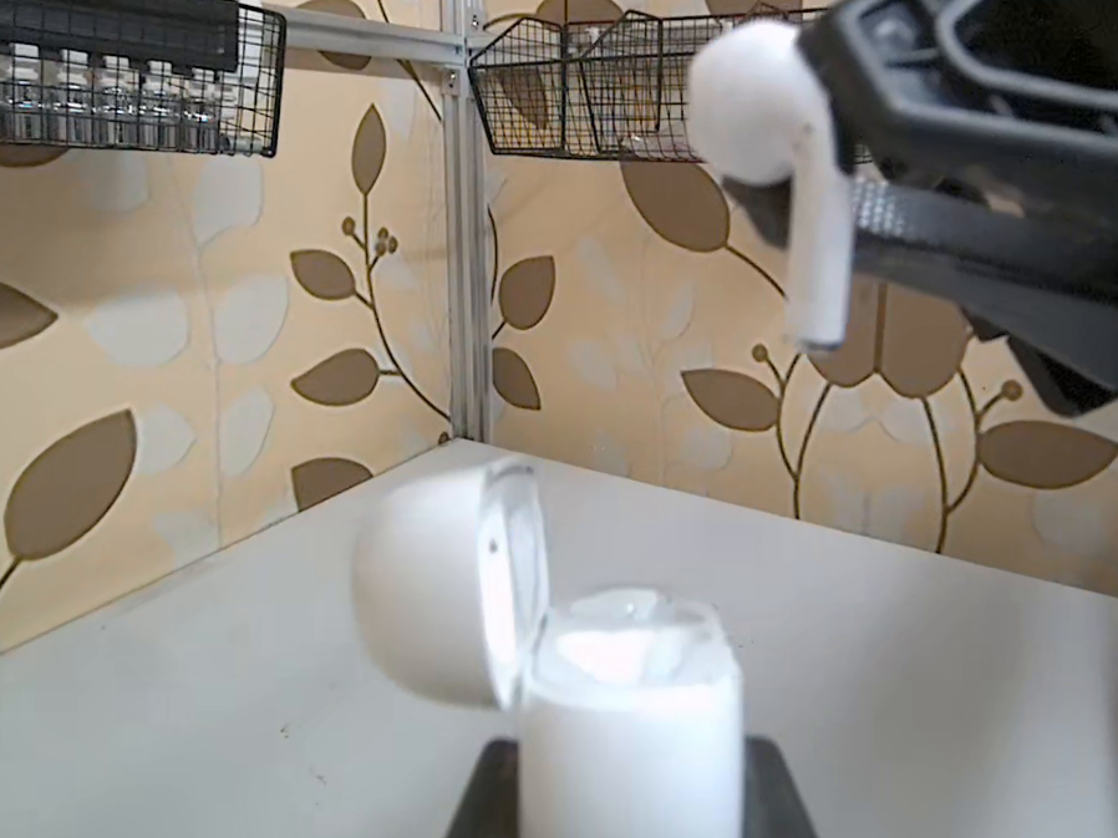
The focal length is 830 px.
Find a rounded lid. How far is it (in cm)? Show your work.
Pixel: (447, 554)
Edges: (450, 473), (450, 701)
Apparent size = 701 − 473 = 228 px
Actual size ≈ 2.1 cm
Distance from the camera = focal length × actual size ÷ apparent size = 830 × 2.1 ÷ 228 = 7.6 cm
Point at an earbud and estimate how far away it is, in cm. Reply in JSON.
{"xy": [762, 108], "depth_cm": 8.7}
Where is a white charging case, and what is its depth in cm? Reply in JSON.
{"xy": [621, 783], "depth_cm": 6.8}
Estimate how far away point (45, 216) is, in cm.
59.0
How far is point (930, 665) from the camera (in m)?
0.558
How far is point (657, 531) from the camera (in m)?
0.737
